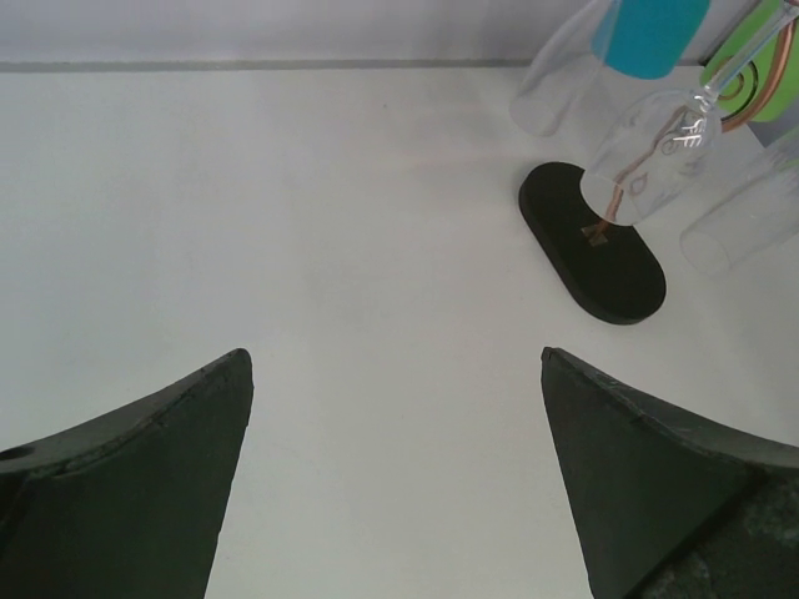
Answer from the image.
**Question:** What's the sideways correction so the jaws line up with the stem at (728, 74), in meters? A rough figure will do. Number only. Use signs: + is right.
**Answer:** 0.20

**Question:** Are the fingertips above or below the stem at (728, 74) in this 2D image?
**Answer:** below

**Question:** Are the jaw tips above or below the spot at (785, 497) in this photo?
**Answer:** above

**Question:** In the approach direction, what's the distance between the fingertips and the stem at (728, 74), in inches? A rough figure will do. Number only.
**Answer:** 8

